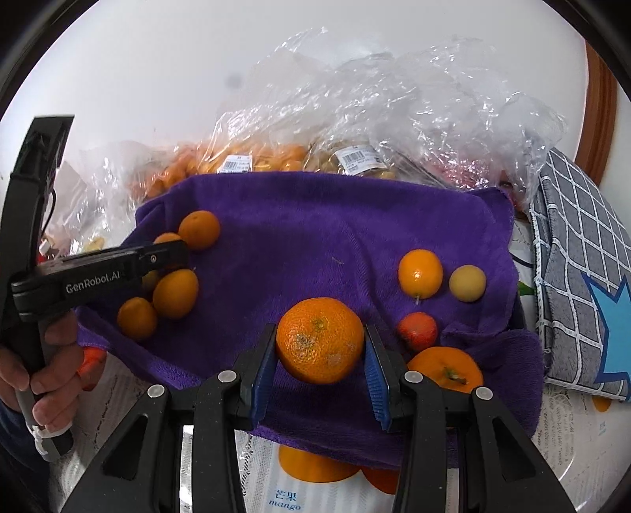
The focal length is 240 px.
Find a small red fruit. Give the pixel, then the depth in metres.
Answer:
(417, 332), 0.124 metres

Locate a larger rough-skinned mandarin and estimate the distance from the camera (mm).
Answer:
(320, 340), 97 mm

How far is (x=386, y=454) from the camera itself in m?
0.076

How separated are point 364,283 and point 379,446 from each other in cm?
10.5

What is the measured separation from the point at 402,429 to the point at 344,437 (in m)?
0.027

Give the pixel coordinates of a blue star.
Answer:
(616, 329)

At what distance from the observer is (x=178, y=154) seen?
1.017 feet

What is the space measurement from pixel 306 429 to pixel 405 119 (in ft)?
1.021

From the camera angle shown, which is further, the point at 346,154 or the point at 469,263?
the point at 346,154

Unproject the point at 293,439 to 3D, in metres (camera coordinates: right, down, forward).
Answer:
(-0.011, 0.073, 0.085)

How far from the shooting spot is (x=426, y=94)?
0.689ft

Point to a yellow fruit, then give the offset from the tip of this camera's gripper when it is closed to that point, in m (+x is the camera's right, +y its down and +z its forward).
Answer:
(467,283), offset (0.099, -0.027, 0.013)

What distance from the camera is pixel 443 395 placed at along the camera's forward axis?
0.069 m

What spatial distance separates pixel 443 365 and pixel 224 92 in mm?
452

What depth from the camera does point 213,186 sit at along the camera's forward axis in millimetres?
251

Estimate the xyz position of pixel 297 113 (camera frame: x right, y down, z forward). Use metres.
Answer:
(-0.030, -0.214, 0.284)

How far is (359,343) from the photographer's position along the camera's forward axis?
103 mm

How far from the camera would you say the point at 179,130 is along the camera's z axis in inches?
13.97

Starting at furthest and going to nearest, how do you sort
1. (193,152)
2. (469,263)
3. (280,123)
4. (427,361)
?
(193,152) > (280,123) > (469,263) > (427,361)

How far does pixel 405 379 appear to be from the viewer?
7.4cm

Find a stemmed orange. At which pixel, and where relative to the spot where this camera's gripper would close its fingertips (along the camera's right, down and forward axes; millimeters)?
[446,369], offset (52, 6, -43)

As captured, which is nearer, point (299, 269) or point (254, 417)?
point (254, 417)
